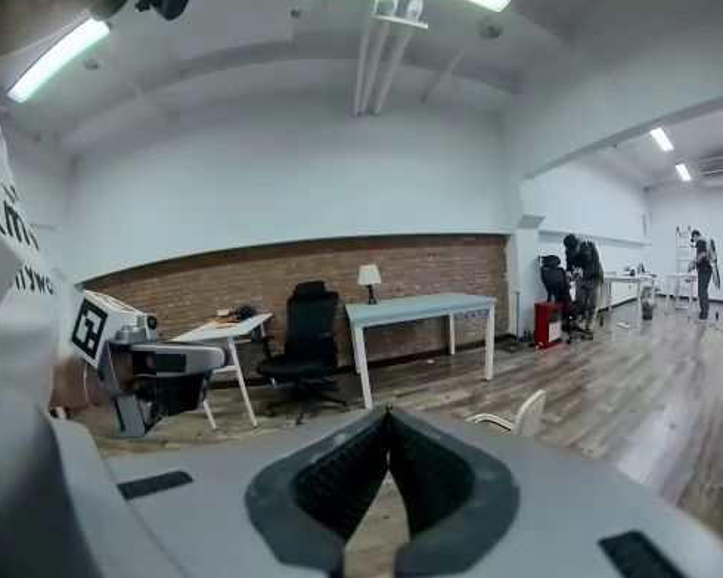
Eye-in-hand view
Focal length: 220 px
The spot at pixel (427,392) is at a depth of 172 cm.
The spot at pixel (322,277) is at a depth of 225 cm.
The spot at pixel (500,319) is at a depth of 258 cm.
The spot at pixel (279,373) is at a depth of 144 cm.
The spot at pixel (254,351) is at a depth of 215 cm.
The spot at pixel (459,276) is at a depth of 246 cm.
